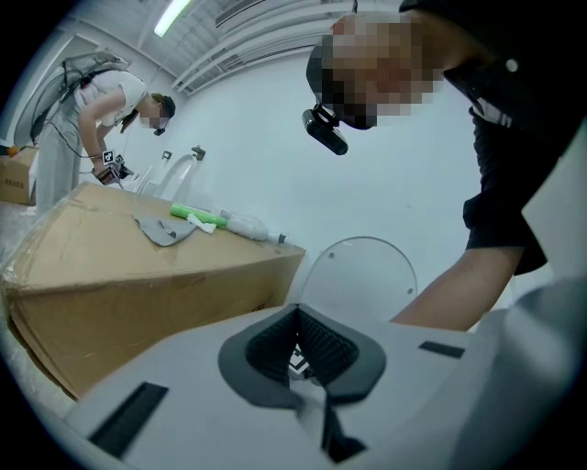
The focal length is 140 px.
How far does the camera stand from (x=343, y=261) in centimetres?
41.5

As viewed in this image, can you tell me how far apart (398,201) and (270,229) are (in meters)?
0.65

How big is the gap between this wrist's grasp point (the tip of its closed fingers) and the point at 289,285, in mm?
566

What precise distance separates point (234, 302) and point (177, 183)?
111.9cm

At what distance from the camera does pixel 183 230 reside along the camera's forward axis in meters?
0.29

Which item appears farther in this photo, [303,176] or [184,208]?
[303,176]

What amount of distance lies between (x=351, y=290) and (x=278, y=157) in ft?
2.63

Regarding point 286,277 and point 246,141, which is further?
point 246,141

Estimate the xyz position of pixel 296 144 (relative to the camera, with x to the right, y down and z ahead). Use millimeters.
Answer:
(15, -547, 739)

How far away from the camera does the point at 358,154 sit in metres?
0.61

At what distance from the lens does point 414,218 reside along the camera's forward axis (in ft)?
1.64

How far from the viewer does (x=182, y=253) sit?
0.20 m

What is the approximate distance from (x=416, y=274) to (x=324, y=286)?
44.0cm

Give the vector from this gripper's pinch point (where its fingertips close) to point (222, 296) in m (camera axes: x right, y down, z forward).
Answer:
(-0.155, 0.070, 0.143)

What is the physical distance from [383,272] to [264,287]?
37.3 centimetres

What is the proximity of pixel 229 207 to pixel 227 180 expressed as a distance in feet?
0.73

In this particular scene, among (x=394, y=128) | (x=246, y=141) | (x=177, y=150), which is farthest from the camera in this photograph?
(x=177, y=150)

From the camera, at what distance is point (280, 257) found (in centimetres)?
44.3

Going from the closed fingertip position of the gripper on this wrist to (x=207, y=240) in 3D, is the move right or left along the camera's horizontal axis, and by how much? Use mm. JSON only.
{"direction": "left", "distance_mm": 233}

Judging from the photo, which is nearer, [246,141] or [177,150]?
[246,141]

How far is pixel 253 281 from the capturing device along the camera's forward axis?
1.133 feet

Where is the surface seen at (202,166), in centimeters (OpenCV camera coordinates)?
(-85.8, -65.0, 107.7)

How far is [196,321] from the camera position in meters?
0.21

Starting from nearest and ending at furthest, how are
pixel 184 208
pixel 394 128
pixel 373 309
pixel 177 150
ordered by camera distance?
pixel 373 309 < pixel 184 208 < pixel 394 128 < pixel 177 150

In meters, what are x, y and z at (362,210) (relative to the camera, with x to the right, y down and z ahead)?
(0.312, -0.116, 0.587)

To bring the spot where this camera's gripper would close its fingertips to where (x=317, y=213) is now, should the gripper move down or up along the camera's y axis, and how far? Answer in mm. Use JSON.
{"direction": "up", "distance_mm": 164}

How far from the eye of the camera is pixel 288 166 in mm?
745
